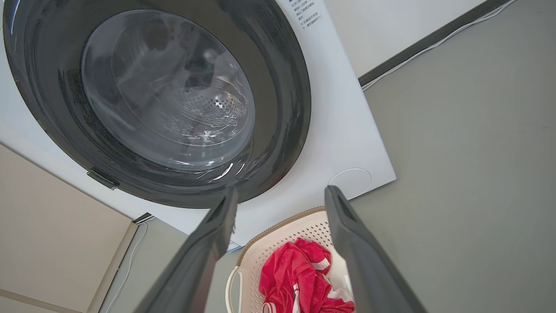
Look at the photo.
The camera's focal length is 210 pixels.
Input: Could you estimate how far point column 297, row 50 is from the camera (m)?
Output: 0.315
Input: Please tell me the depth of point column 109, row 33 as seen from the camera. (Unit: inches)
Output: 12.6
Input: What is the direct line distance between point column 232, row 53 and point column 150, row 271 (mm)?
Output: 1185
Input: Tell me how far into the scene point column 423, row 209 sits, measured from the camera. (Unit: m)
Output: 0.492
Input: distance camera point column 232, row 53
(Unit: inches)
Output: 13.0
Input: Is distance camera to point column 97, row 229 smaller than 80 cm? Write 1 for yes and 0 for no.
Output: 0
